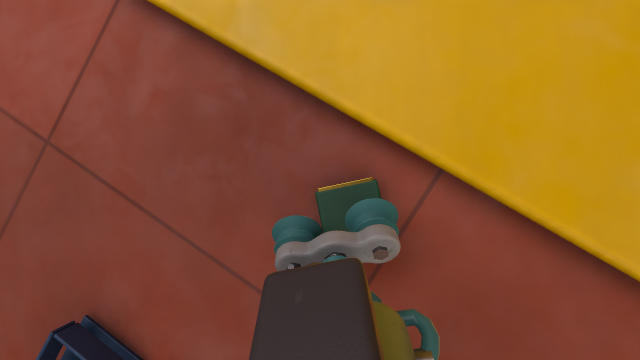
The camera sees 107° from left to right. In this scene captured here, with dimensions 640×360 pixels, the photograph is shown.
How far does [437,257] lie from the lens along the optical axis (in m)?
0.171

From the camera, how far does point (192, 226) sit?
197mm

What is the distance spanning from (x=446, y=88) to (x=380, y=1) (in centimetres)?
7.2

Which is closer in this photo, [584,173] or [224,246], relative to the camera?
[584,173]

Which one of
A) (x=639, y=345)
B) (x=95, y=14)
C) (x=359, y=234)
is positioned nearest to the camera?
(x=359, y=234)

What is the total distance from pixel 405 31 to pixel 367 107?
0.177 feet

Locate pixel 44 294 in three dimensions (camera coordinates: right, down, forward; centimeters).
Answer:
(-24.9, 10.4, 21.7)

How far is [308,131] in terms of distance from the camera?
183 millimetres

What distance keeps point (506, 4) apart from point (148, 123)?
27.2 cm

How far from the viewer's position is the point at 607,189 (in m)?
0.140

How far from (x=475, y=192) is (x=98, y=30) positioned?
0.334 m

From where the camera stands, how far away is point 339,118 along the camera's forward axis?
0.180 metres

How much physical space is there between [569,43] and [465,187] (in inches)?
4.00

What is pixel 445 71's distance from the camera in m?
0.152

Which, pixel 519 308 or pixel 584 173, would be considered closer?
pixel 584 173

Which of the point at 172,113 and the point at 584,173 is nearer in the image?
the point at 584,173

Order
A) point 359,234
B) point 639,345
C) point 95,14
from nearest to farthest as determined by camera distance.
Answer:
1. point 359,234
2. point 639,345
3. point 95,14

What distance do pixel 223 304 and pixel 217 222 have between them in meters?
0.066

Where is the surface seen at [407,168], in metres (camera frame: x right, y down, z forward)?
(0.063, -0.008, 0.173)

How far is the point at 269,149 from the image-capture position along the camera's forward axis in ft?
0.615

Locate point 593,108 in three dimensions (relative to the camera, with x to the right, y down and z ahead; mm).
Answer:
(161, -42, 141)

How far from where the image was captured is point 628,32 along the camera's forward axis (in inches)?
5.46

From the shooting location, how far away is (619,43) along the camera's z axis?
0.139m
